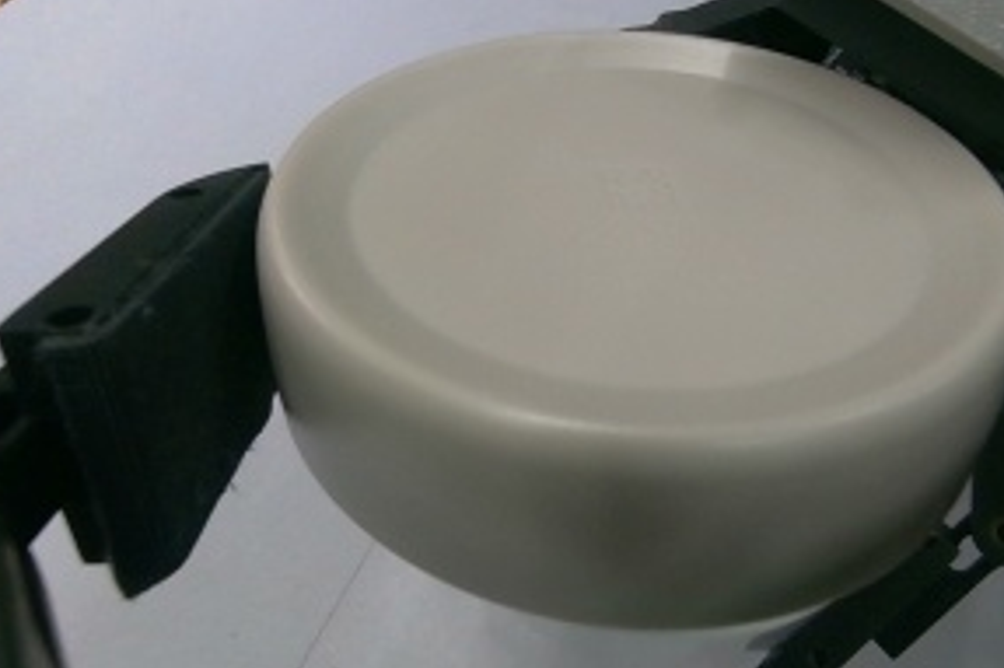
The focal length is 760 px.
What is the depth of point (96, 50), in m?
0.347
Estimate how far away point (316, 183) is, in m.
0.081
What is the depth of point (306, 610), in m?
0.213
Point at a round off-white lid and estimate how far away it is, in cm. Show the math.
Position in the image: (641, 264)
Endpoints: (262, 275), (1003, 380)
Size in pixels = √((1003 - 262)² + (380 - 275)²) = 748 px
Actual size ≈ 7.0 cm
Depth = focal length × actual size / size in pixels = 760 × 7.0 / 748 = 7.1 cm
